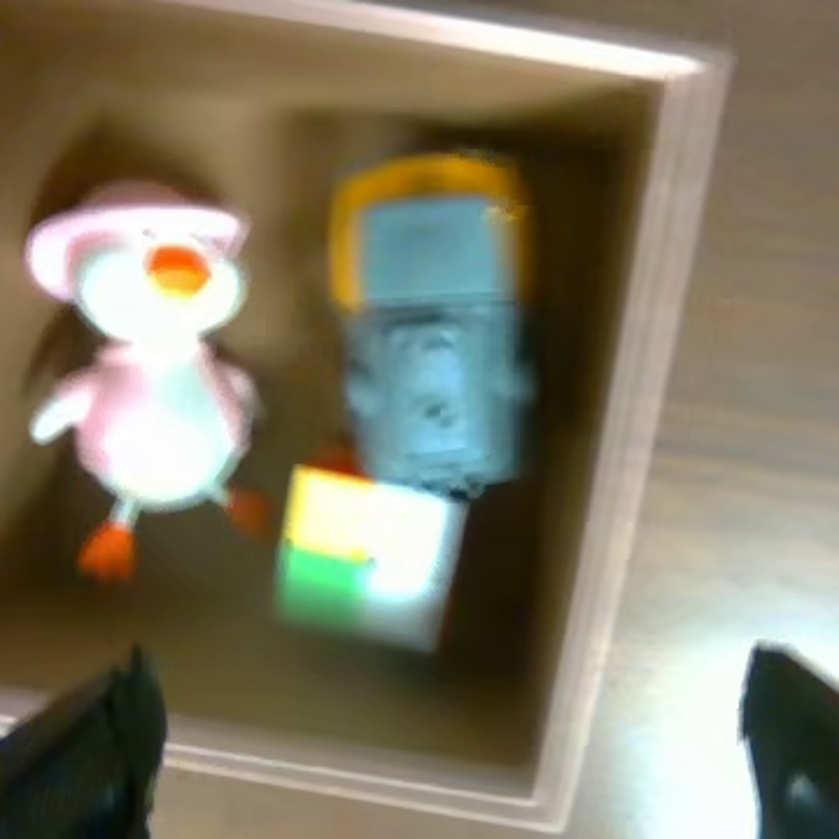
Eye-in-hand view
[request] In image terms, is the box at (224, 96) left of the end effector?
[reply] Yes
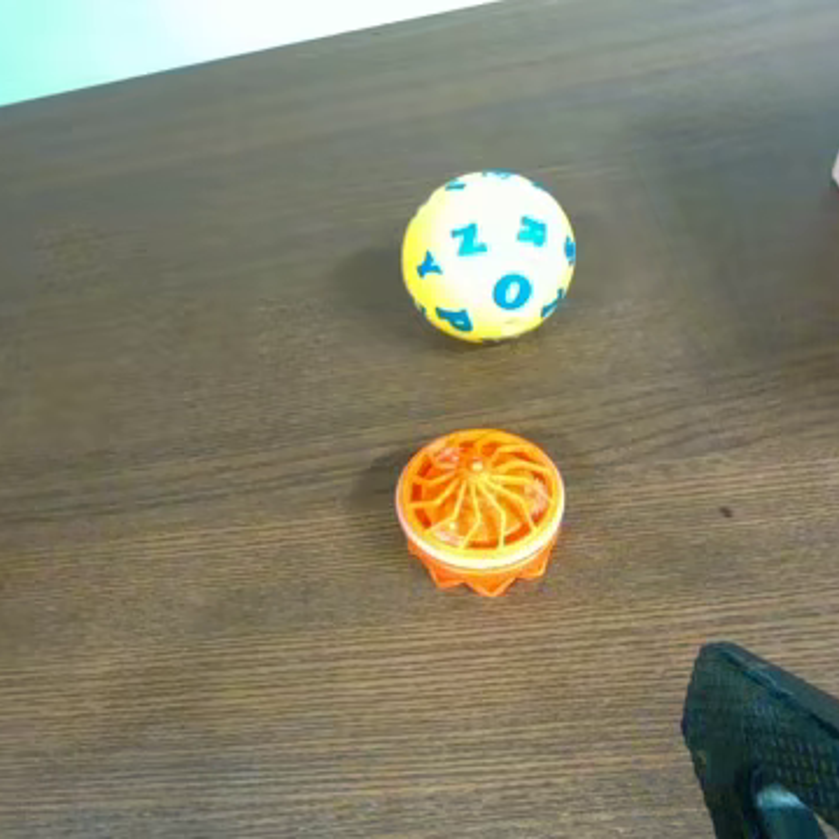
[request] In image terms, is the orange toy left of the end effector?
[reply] No
